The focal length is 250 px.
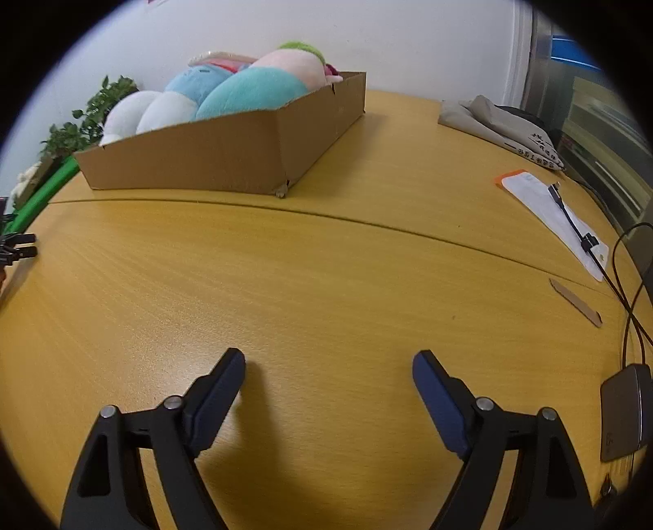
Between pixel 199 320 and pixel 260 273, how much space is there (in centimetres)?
5.2

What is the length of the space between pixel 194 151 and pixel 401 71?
814 millimetres

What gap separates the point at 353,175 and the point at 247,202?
114 mm

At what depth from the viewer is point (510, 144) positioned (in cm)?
36.5

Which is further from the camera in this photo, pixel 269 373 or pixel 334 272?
pixel 334 272

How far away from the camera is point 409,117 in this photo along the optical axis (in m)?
0.432

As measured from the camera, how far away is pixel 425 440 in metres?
0.101

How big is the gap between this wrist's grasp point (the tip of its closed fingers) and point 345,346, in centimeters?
1.0

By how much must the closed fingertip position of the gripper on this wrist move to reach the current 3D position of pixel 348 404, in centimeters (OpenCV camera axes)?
(0.9, 2.4, -1.4)

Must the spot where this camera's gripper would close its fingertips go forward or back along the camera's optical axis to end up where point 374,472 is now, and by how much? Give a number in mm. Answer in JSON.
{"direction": "back", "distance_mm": 36}

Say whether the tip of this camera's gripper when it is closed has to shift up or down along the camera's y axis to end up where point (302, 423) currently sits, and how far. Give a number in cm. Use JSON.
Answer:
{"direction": "down", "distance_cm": 3.2}

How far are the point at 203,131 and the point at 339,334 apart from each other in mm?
203

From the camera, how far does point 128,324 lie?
14.1 centimetres

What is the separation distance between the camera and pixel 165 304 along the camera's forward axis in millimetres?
152

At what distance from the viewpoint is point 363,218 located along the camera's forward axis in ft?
0.668

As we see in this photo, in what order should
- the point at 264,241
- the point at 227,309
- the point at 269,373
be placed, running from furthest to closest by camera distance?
the point at 264,241
the point at 227,309
the point at 269,373

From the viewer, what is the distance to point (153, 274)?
0.559ft

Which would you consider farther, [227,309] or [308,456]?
[227,309]

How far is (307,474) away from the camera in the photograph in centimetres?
9.3

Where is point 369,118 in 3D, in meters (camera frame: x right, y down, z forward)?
(0.078, -0.311, 0.402)

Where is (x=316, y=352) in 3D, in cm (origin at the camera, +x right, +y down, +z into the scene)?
(-0.6, 3.8, 13.3)

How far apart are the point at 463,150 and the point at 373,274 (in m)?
0.322

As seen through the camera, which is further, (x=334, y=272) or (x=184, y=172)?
(x=184, y=172)

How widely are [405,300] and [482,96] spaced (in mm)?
579

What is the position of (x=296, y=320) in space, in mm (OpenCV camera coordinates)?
(-18, 22, 145)

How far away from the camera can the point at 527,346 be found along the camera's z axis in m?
0.128

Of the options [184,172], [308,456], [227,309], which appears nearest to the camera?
[308,456]
